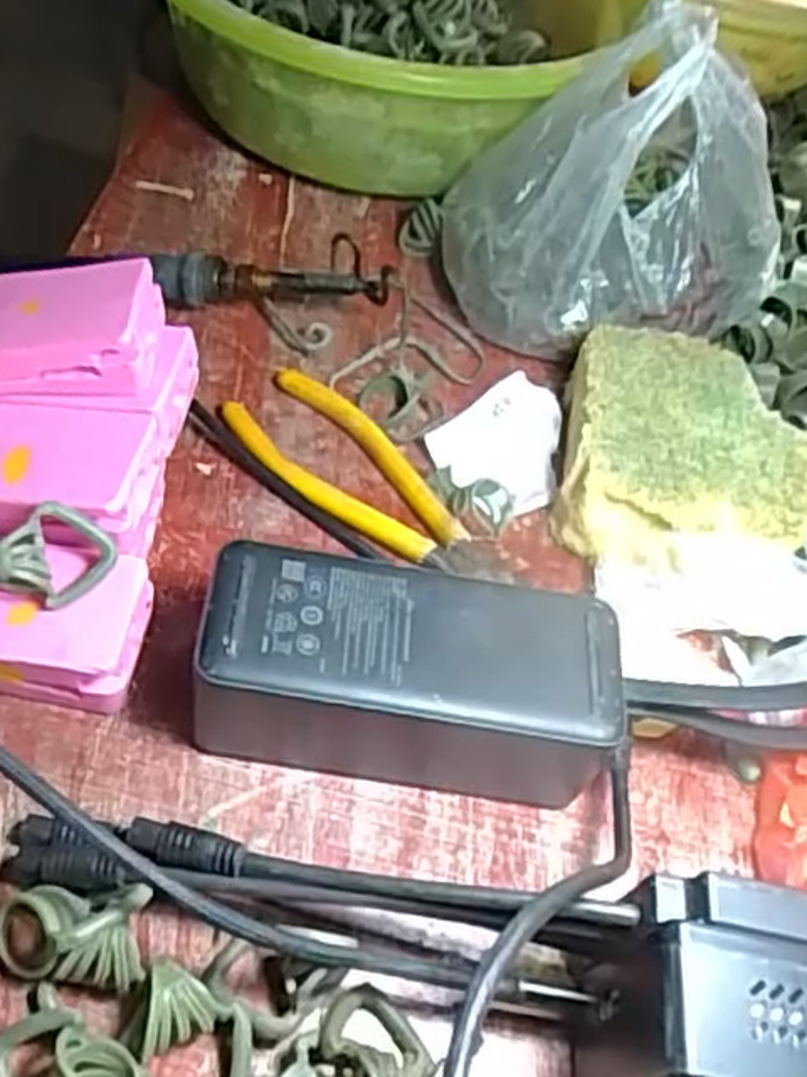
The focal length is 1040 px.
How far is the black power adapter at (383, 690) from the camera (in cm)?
33.4
